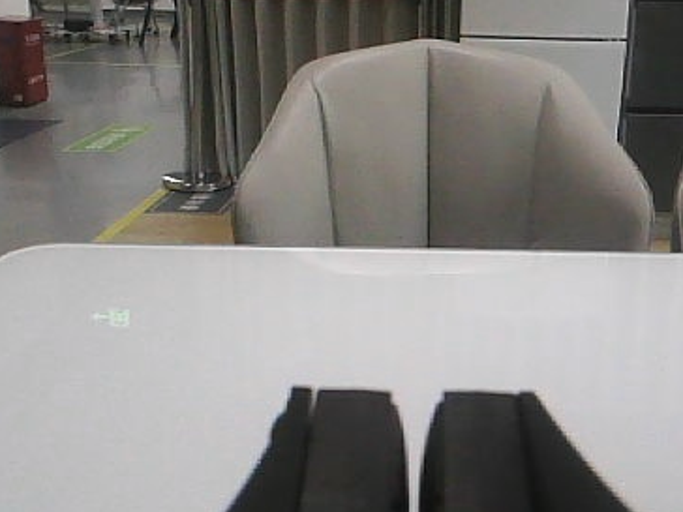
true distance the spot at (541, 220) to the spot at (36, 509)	763 mm
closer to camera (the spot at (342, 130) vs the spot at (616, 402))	the spot at (616, 402)
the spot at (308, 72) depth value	1161 mm
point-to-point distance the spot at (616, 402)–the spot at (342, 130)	634 mm
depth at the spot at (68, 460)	537 mm
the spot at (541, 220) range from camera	1118 mm
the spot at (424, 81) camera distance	1176 mm
